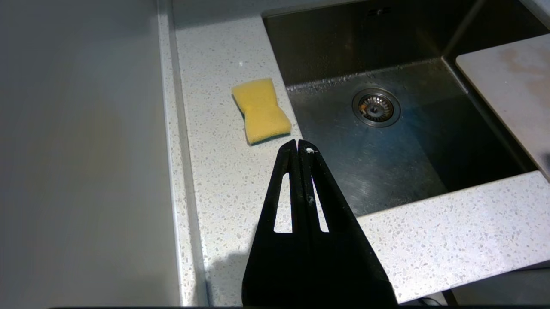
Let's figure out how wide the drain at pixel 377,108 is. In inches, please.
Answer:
Approximately 4.5 inches.
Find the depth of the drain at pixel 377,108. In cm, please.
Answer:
The depth is 68.6 centimeters.
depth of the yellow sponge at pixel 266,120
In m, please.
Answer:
0.401 meters, roughly.
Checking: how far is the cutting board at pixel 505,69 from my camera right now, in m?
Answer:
Looks like 0.441 meters.
